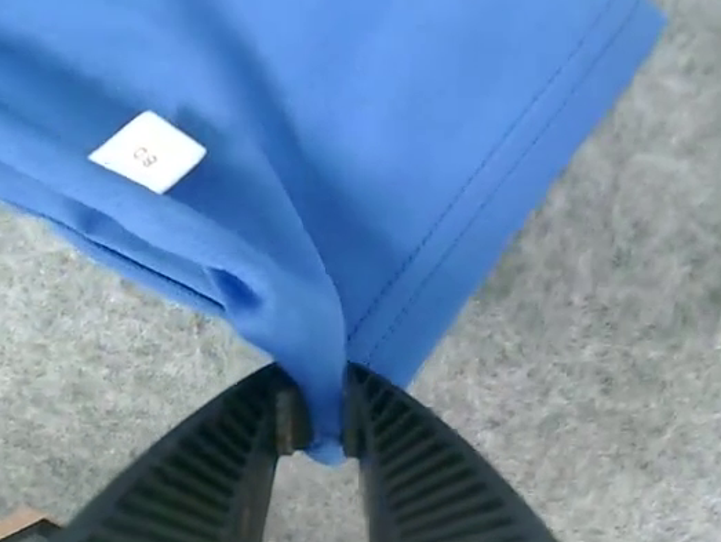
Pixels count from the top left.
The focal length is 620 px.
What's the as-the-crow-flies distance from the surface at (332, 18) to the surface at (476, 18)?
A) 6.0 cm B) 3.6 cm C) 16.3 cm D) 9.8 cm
B) 3.6 cm
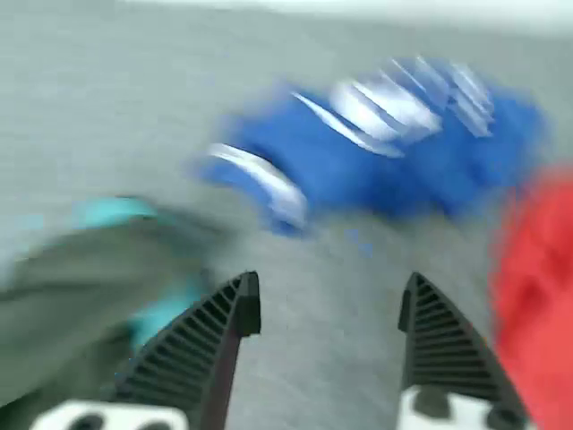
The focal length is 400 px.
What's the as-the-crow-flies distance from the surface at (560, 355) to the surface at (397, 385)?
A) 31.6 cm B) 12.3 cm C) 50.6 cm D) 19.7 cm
B) 12.3 cm
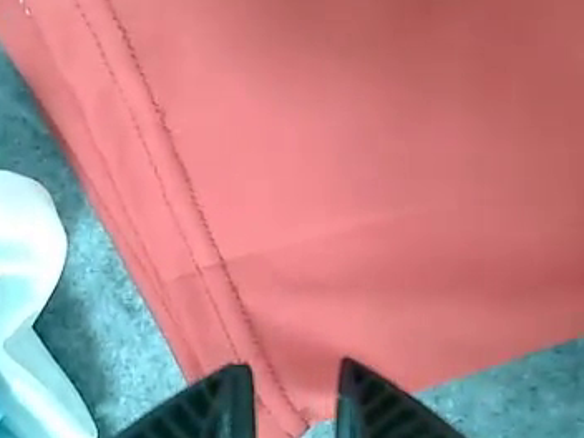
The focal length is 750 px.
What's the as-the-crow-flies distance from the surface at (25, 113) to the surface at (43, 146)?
1.0 cm
